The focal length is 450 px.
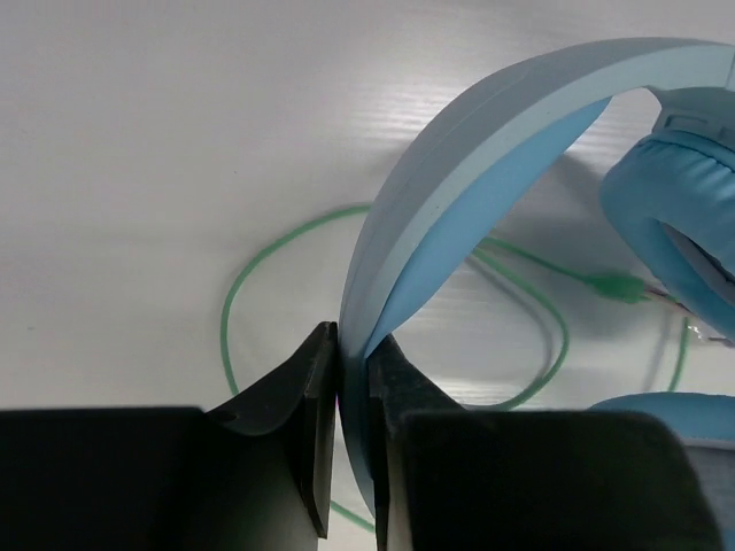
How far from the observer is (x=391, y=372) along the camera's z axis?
9.8 cm

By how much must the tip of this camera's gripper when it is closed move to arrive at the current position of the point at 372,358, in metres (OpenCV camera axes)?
(0.006, 0.002, -0.041)

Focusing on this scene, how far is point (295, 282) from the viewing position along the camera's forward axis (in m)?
0.21

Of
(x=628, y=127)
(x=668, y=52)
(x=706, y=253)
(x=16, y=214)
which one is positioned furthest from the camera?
(x=628, y=127)

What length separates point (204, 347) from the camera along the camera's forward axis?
0.21 m

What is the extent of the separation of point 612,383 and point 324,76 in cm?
21.4

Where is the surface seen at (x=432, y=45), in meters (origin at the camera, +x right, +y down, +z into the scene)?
(0.027, -0.105, 0.198)

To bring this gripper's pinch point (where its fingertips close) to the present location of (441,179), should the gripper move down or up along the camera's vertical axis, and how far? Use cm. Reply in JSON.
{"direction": "up", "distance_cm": 4.0}

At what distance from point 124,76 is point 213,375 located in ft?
0.45

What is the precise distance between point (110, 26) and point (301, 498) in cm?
20.2

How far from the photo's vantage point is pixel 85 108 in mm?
187

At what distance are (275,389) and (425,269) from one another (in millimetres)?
49

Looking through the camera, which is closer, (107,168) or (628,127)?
(107,168)

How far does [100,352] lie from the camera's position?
208mm

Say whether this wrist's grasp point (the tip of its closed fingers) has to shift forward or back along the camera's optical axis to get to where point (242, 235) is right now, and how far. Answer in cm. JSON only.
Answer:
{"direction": "forward", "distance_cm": 5.5}

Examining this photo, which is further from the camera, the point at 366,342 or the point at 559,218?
the point at 559,218

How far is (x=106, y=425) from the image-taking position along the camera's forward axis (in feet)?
0.11

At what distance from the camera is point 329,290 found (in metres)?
0.21

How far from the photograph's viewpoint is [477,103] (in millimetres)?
116

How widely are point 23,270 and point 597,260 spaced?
0.887 ft

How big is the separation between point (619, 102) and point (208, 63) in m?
0.19

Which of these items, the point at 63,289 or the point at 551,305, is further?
the point at 551,305

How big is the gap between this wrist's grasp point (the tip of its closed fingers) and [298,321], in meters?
0.07

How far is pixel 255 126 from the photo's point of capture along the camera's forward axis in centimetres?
19.6

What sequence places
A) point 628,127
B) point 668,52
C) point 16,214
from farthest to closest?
point 628,127, point 16,214, point 668,52

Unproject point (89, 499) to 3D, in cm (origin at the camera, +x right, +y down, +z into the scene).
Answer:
(-1.9, 1.5, 3.0)

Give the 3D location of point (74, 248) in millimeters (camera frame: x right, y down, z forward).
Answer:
(-132, -15, 198)
